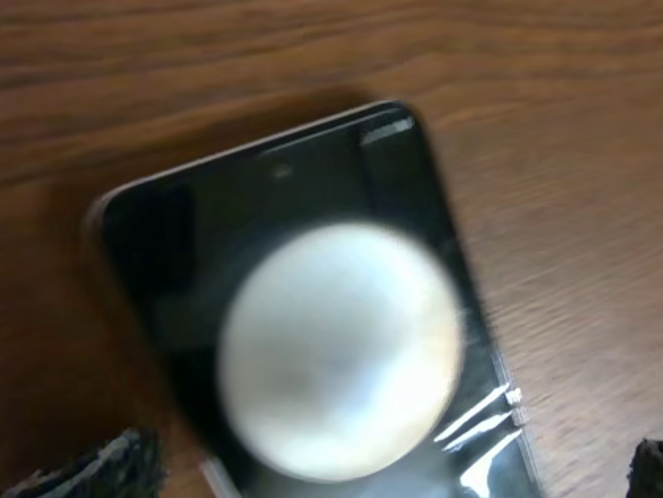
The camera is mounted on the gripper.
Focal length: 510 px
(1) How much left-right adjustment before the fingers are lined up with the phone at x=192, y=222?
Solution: 4 centimetres to the left
